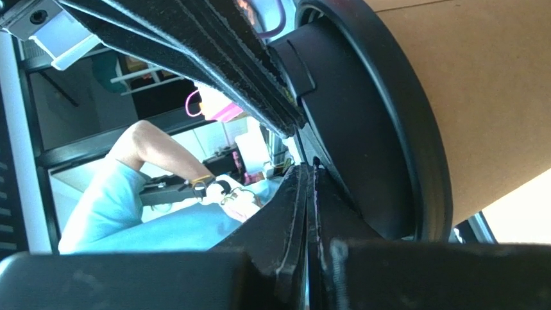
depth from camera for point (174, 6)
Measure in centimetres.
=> 10.3 centimetres
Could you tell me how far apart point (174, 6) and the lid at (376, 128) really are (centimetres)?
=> 5.9 centimetres
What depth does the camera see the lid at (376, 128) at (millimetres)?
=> 98 millimetres
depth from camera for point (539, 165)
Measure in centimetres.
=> 11.4 centimetres
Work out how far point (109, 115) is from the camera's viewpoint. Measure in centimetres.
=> 511.8 centimetres
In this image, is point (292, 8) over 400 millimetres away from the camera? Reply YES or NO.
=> YES
